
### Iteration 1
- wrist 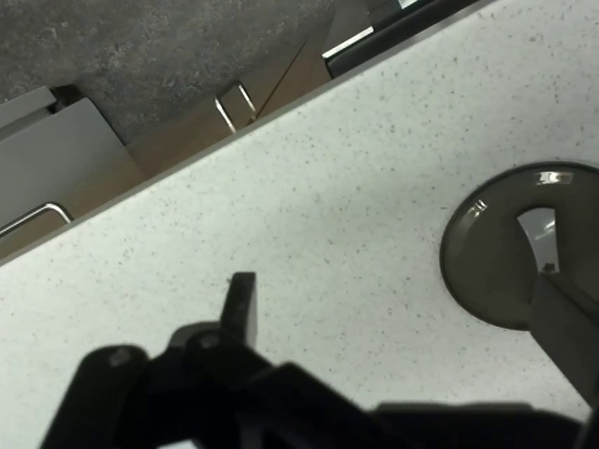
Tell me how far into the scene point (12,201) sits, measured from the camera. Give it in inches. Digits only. 34.0
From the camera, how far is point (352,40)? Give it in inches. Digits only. 15.5
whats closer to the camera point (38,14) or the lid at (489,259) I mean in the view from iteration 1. lid at (489,259)

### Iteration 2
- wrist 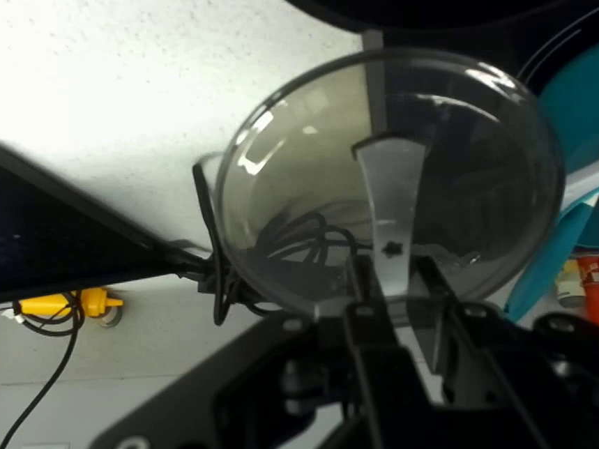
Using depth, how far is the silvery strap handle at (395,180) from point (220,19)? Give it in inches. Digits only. 5.5
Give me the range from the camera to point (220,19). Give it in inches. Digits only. 9.8
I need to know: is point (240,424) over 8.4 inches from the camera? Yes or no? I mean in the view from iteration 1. No.
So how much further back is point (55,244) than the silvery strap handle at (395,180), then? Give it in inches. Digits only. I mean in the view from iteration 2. 10.9
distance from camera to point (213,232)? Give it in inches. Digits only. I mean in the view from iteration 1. 12.8
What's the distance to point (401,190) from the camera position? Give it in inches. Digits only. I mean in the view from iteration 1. 11.7
